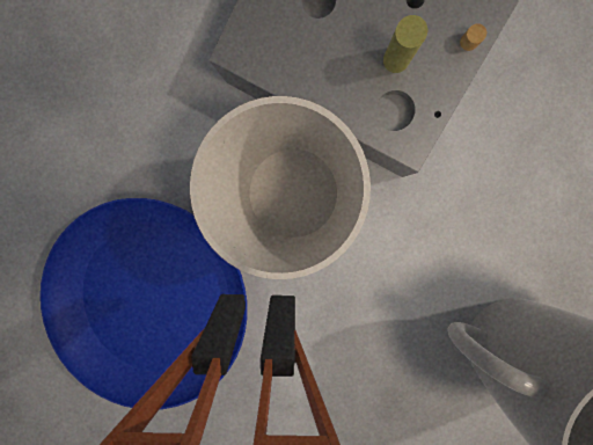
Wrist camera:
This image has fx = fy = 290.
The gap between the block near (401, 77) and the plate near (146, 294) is 9.8 centimeters.
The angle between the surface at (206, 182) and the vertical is 5 degrees.
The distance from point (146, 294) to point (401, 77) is 24.8 centimeters.
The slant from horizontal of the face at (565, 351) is 89 degrees.
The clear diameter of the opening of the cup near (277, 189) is 8.4 centimeters.
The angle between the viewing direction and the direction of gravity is 6 degrees.
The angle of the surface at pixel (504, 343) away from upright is 4 degrees.
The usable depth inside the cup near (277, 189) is 7.8 centimeters.
